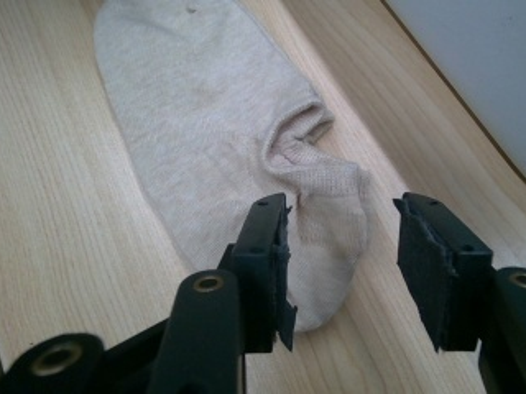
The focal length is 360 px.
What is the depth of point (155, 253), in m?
0.15
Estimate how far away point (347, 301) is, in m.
0.14
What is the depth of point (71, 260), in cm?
14.9
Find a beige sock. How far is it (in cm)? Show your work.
Pixel: (222, 115)
Endpoints: (149, 201), (319, 98)
Apparent span = sqrt((319 - 149)^2 + (201 - 98)^2) = 199 px
True span: about 8.8 cm
Distance from the camera = focal length * true span / apparent span = 360 * 8.8 / 199 = 15.9 cm
